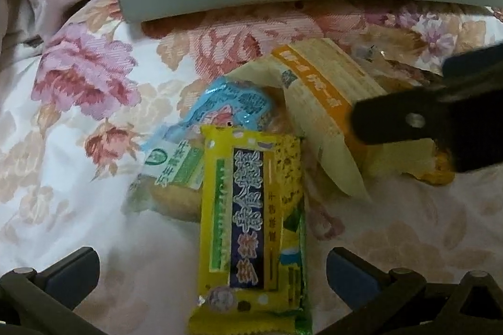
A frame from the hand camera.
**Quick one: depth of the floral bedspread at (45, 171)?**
~23.9cm

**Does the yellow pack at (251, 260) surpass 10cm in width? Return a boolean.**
false

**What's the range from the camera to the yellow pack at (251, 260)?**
~15.4cm

